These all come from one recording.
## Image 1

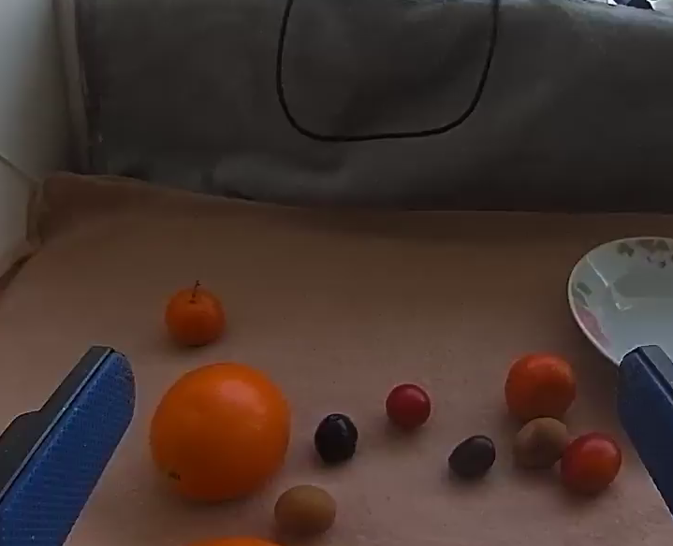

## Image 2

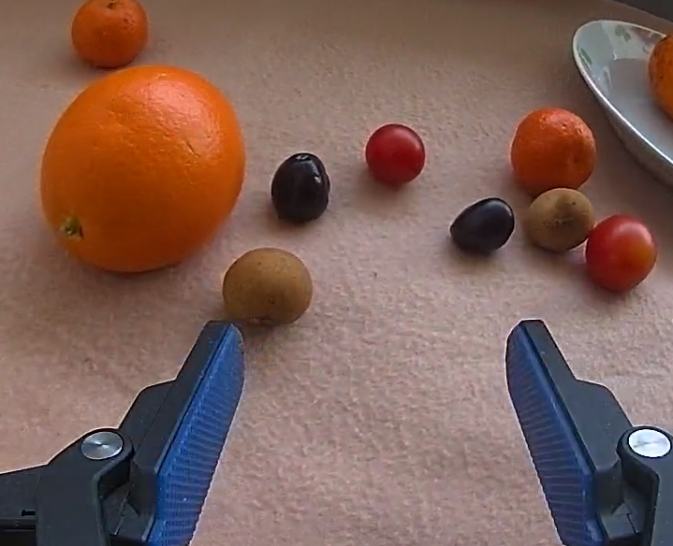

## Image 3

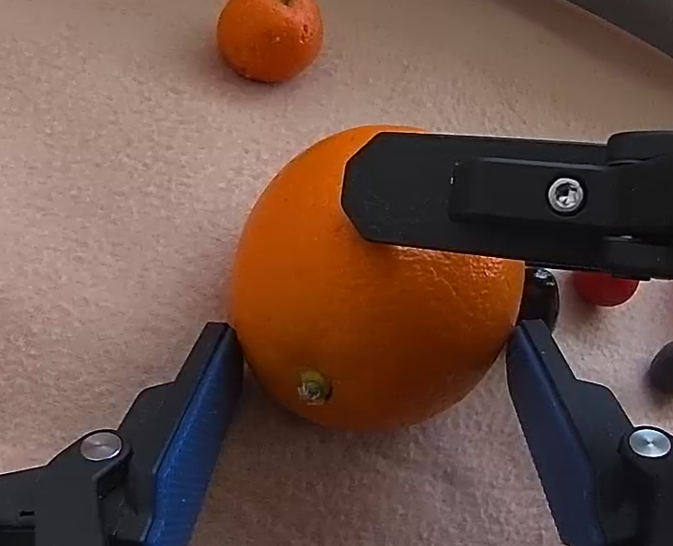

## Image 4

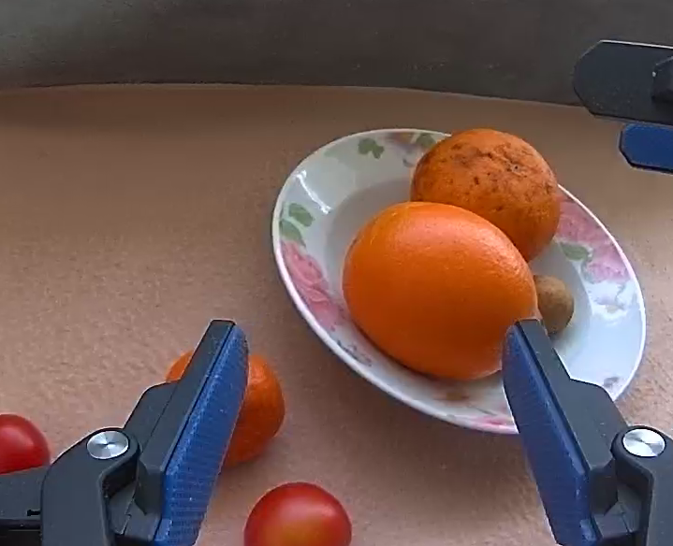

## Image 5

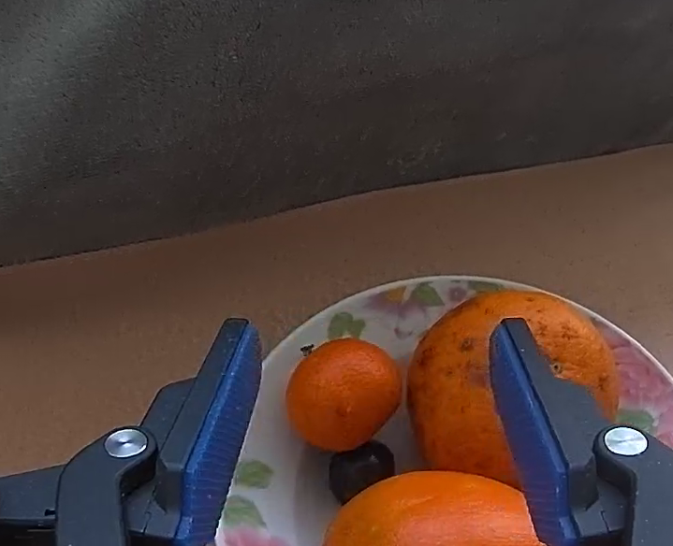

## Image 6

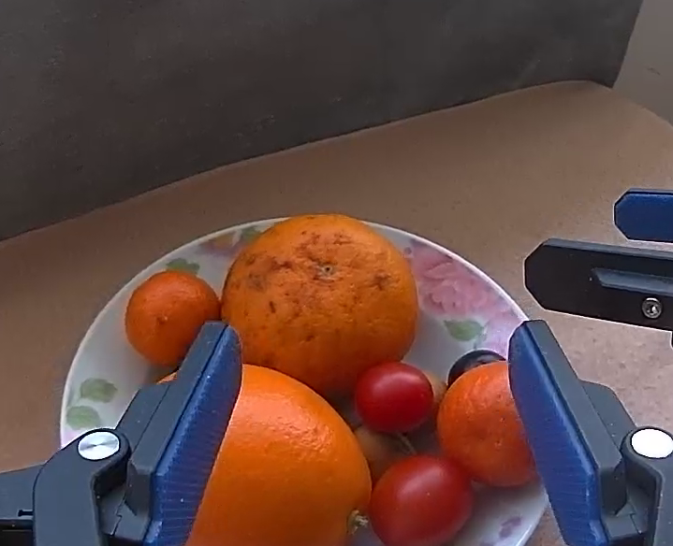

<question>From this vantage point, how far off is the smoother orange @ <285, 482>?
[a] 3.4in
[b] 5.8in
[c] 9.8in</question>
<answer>b</answer>
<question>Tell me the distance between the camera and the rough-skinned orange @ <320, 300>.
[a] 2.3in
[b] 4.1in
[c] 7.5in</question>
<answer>c</answer>
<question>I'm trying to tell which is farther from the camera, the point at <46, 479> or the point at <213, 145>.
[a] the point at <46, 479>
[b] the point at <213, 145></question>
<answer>b</answer>
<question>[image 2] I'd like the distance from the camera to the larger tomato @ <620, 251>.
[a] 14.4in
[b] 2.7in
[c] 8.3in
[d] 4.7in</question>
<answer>c</answer>
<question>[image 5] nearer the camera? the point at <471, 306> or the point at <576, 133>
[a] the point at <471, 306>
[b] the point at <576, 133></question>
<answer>a</answer>
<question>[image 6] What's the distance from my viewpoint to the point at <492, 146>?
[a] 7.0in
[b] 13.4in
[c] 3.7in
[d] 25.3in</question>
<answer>b</answer>
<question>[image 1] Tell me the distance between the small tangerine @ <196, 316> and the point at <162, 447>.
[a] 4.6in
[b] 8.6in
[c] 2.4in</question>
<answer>a</answer>
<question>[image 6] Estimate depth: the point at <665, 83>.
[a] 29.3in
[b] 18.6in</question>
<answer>b</answer>
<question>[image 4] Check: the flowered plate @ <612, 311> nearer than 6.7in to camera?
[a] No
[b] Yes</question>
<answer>a</answer>
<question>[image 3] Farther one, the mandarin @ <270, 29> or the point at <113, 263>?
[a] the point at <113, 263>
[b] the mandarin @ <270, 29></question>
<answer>b</answer>
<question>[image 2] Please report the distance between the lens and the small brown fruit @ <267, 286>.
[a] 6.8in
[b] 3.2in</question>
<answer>a</answer>
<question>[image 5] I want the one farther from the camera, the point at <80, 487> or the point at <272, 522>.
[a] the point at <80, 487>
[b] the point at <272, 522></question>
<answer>b</answer>
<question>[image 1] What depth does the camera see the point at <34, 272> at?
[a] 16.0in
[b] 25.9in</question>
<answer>a</answer>
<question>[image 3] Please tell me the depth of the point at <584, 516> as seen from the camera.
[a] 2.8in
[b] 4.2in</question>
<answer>a</answer>
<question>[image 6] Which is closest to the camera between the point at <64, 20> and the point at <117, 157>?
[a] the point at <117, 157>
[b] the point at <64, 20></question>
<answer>b</answer>
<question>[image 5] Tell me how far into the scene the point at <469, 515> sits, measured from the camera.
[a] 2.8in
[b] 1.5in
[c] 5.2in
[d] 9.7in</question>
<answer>c</answer>
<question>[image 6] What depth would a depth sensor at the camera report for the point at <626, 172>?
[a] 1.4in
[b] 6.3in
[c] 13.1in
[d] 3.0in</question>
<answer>c</answer>
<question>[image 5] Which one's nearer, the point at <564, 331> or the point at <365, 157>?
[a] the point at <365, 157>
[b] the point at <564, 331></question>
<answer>b</answer>
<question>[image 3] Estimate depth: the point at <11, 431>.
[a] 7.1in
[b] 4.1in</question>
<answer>b</answer>
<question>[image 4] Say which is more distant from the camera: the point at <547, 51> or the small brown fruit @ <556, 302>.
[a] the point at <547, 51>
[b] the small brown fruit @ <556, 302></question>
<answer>a</answer>
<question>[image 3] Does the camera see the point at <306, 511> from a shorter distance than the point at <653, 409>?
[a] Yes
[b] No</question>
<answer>a</answer>
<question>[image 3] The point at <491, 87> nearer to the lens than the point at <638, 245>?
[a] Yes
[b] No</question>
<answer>b</answer>
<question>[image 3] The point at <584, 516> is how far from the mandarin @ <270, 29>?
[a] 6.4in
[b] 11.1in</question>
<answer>a</answer>
